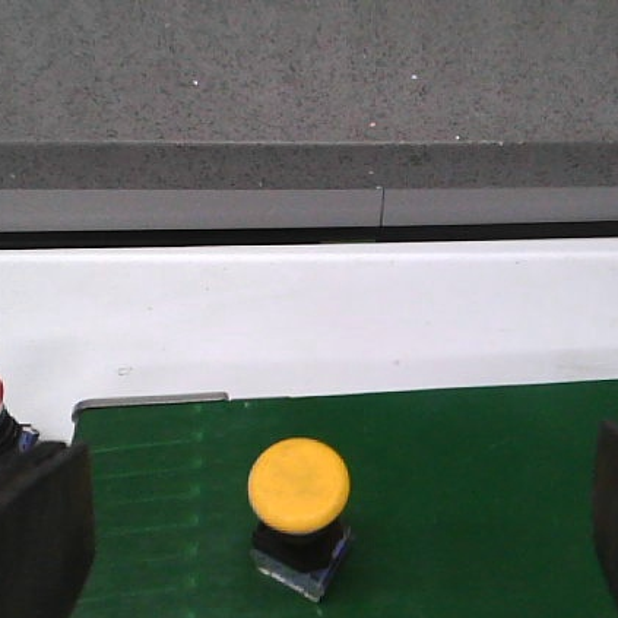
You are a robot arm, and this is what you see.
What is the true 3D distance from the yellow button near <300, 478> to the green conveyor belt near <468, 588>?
9.9 centimetres
